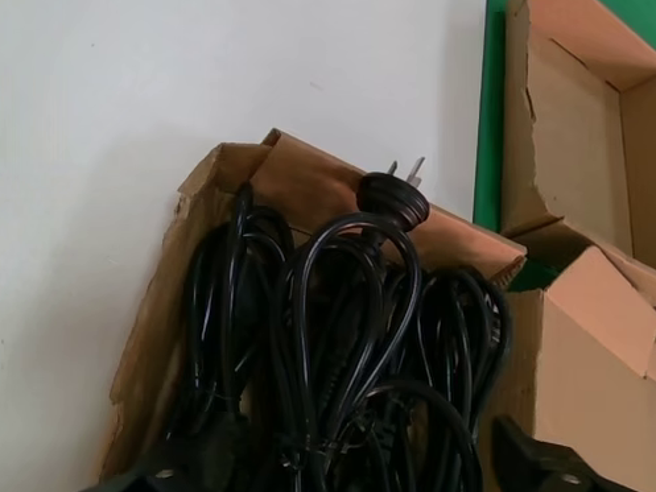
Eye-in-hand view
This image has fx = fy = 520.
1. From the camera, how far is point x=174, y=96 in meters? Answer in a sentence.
Point x=174, y=96 lies at roughly 0.279 metres from the camera.
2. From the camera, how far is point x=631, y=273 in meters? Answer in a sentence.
Point x=631, y=273 lies at roughly 0.379 metres from the camera.
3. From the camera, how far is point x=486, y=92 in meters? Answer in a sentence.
Point x=486, y=92 lies at roughly 0.420 metres from the camera.
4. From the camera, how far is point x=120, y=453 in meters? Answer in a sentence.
Point x=120, y=453 lies at roughly 0.208 metres from the camera.
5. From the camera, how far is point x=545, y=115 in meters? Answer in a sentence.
Point x=545, y=115 lies at roughly 0.449 metres from the camera.
